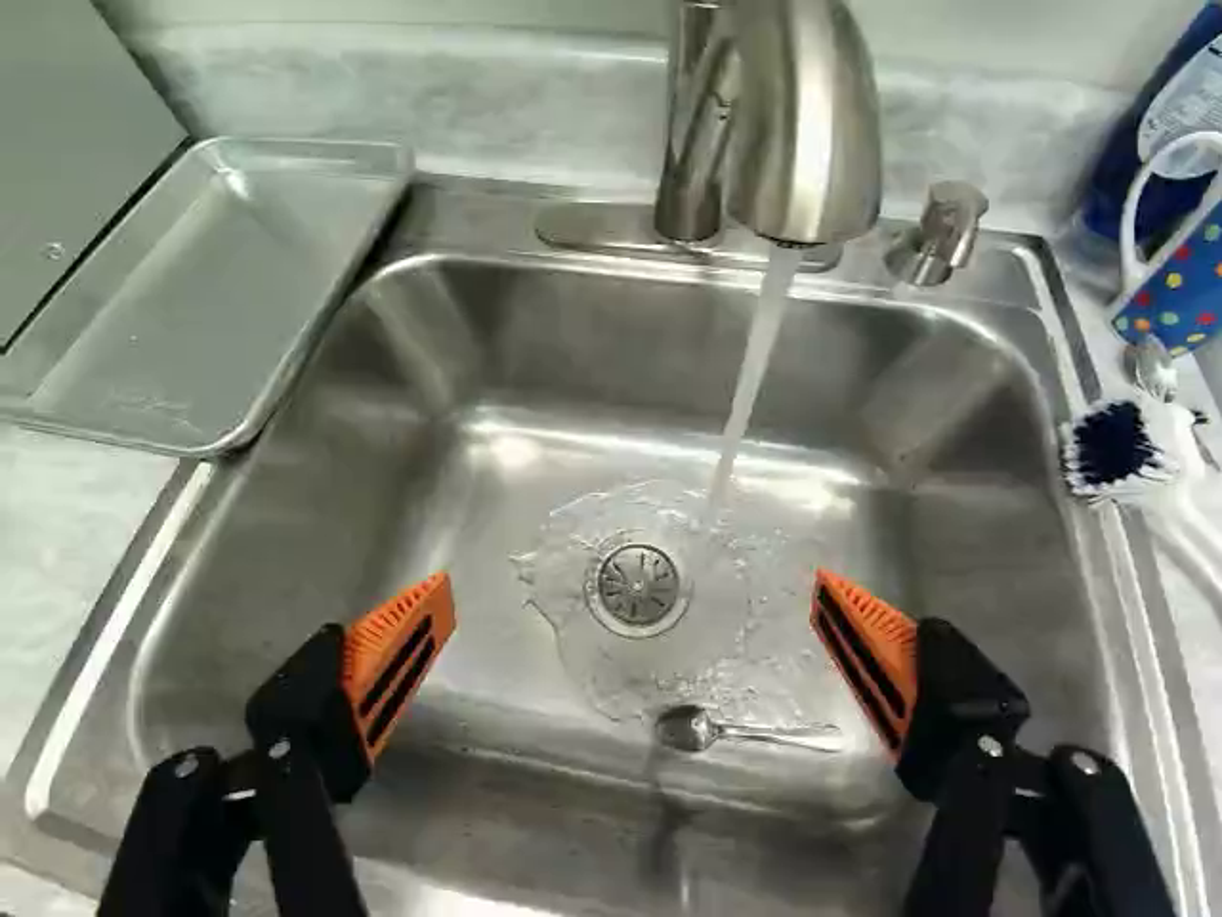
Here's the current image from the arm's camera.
the drain est. width:
3.4 inches.
farther item, the drain vs the faucet near 774,96:
The drain.
